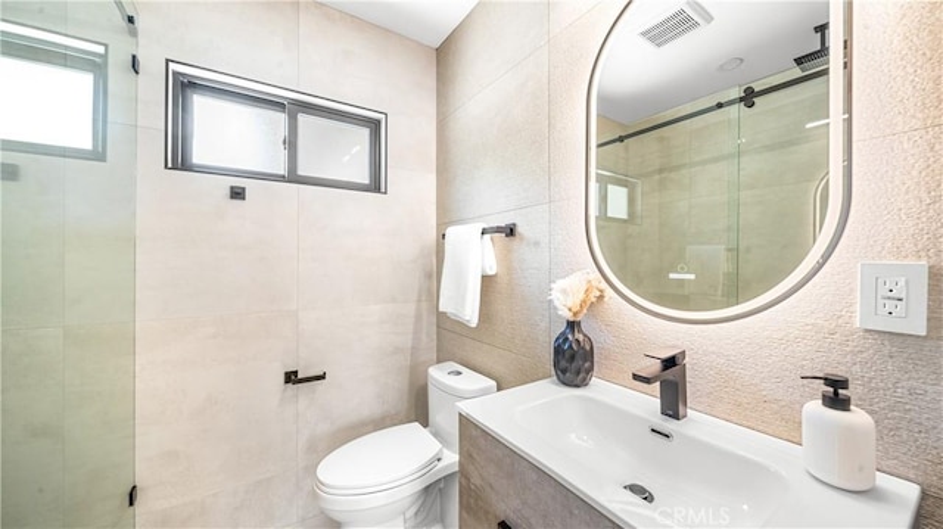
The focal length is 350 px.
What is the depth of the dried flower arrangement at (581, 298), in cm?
105.6
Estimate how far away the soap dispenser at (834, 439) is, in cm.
56.9
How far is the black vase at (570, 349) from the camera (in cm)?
105.7
